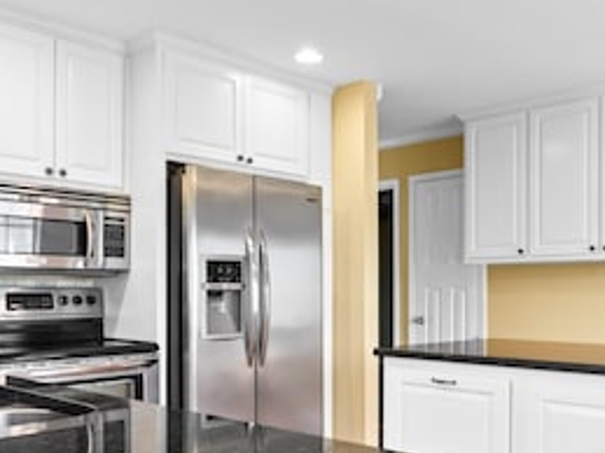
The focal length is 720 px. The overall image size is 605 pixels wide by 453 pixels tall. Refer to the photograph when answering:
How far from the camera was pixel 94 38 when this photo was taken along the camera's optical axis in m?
3.40

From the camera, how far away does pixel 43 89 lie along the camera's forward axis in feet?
10.7

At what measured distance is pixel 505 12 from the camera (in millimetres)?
3022

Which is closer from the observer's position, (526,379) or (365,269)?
(526,379)

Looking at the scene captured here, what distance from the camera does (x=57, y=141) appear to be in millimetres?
3276

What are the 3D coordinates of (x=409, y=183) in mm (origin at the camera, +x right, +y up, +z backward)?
(816, 312, -5380)

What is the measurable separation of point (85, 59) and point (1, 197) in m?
0.72

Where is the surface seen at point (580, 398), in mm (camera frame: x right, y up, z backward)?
(877, -540, -2153)

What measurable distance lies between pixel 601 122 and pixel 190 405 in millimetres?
2685

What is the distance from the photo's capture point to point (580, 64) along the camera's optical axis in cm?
363

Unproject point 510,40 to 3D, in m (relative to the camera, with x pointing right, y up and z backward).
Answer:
(0.97, 0.85, -3.34)

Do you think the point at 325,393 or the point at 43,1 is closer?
the point at 43,1

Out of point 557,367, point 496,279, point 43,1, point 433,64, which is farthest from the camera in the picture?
point 496,279

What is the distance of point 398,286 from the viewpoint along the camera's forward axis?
17.7 ft

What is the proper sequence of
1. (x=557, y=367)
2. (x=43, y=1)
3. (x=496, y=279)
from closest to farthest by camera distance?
(x=557, y=367), (x=43, y=1), (x=496, y=279)

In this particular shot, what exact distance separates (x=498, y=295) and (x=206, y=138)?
2.29m

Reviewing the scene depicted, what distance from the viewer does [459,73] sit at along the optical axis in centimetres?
383

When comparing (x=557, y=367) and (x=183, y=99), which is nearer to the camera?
(x=557, y=367)

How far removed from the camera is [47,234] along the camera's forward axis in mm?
3217

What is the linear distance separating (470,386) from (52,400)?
57.6 inches

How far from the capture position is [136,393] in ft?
10.4

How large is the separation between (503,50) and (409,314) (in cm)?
234

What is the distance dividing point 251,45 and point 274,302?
1212 millimetres
